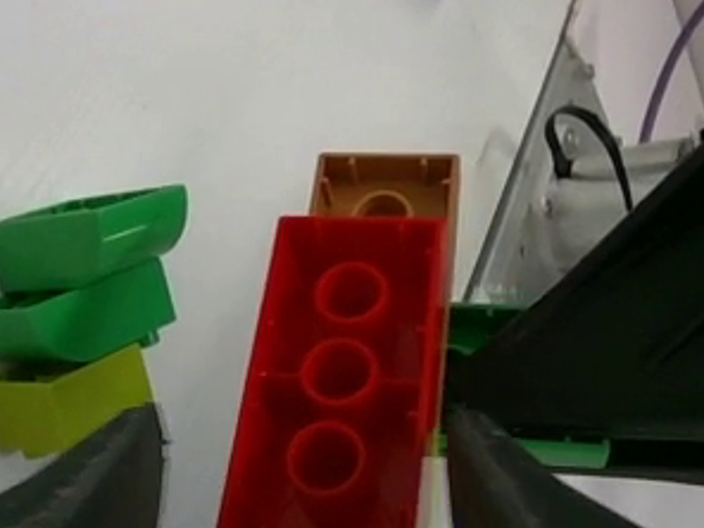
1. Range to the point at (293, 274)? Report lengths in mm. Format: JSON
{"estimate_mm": 172}
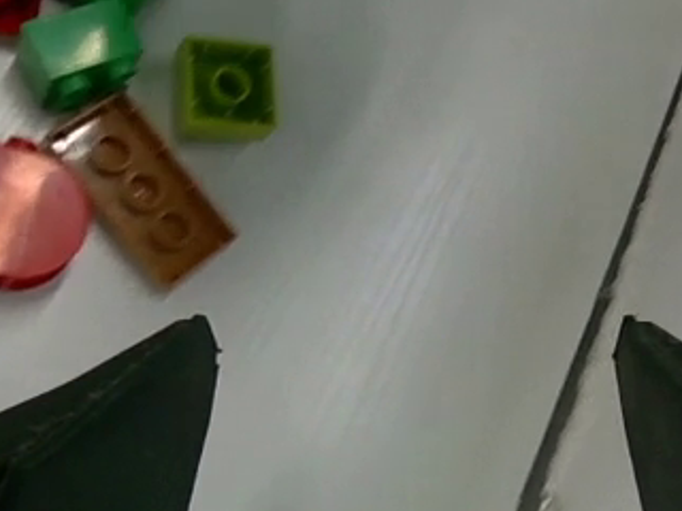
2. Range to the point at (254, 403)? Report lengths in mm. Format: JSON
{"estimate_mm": 304}
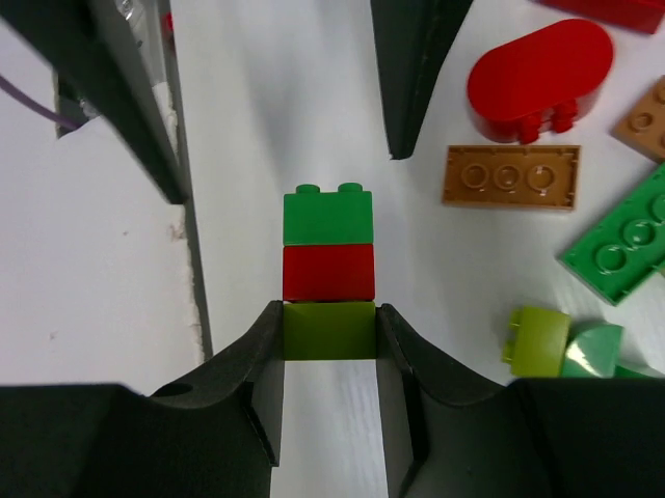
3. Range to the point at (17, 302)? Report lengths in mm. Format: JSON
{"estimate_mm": 360}
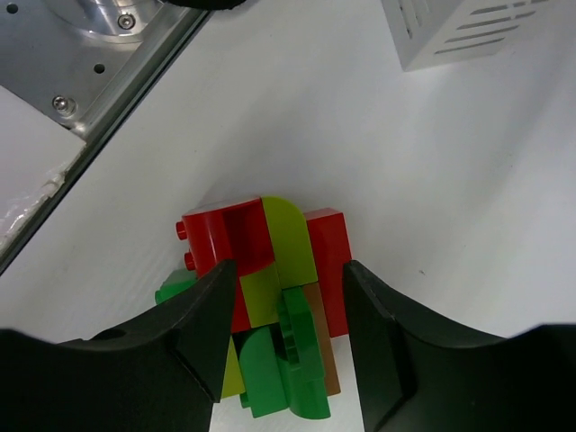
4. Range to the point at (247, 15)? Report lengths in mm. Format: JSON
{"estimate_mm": 232}
